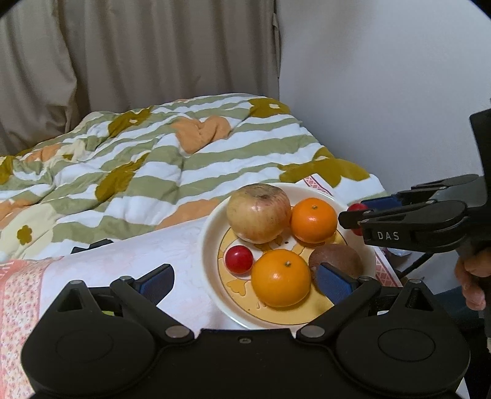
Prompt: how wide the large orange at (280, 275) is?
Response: 5.6cm

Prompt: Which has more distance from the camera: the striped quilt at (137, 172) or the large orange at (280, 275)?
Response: the striped quilt

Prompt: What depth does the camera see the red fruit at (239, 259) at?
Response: 23.5cm

